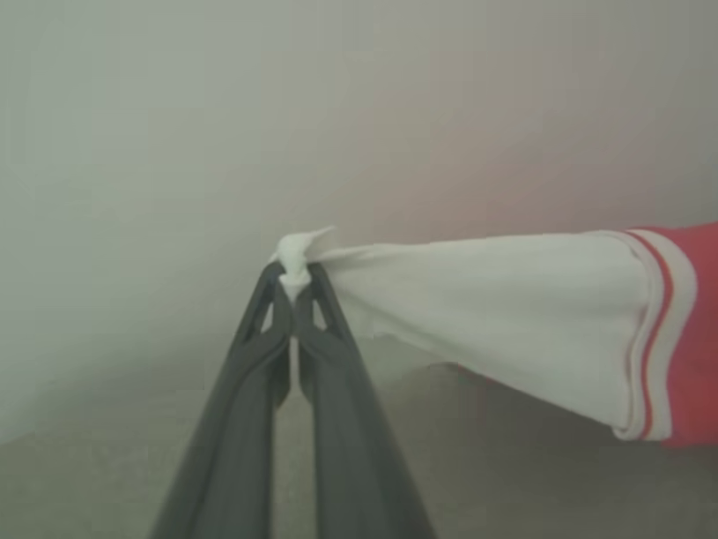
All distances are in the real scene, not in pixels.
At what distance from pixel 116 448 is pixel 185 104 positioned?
24.5 centimetres

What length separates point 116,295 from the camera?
0.392 meters

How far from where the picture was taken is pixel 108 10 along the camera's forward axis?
0.848ft

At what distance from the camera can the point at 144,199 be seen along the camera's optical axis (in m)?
0.341

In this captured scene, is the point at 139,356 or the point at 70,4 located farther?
the point at 139,356

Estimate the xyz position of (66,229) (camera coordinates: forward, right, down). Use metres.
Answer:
(0.343, -0.250, -0.033)

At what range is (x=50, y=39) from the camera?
260mm

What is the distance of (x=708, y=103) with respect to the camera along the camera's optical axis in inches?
14.93

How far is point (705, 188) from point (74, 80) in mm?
558

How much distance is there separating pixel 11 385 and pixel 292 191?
388 mm

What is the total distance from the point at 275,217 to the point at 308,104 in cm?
10.2

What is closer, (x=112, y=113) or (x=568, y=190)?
(x=112, y=113)

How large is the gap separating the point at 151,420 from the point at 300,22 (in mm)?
296

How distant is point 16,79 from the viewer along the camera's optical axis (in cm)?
27.0

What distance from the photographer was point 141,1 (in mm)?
259

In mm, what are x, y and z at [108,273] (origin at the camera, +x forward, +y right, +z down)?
(376, -230, 5)

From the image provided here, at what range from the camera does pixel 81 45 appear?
0.267m

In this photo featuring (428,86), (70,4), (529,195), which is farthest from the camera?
(529,195)

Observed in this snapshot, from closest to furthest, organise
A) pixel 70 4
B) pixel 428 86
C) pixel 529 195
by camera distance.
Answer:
pixel 70 4, pixel 428 86, pixel 529 195

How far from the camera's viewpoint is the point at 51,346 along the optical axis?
0.415m

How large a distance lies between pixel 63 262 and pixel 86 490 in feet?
0.672

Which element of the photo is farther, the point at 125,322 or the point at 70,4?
the point at 125,322

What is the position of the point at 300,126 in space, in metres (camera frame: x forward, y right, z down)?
(0.328, -0.045, -0.111)
